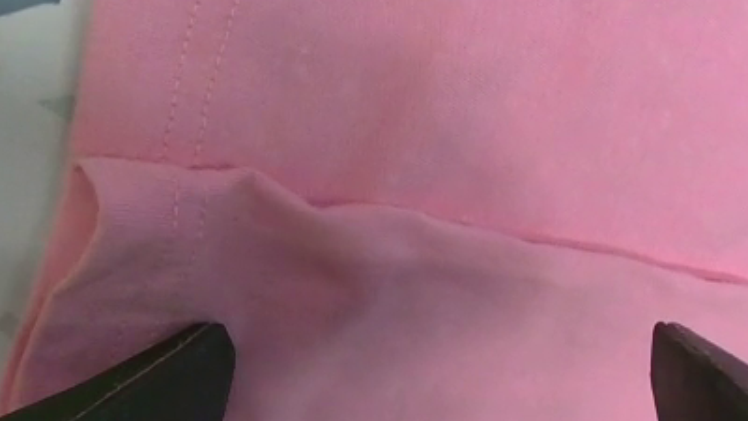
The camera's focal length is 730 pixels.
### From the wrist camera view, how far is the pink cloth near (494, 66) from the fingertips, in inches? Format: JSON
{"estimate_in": 2.4}

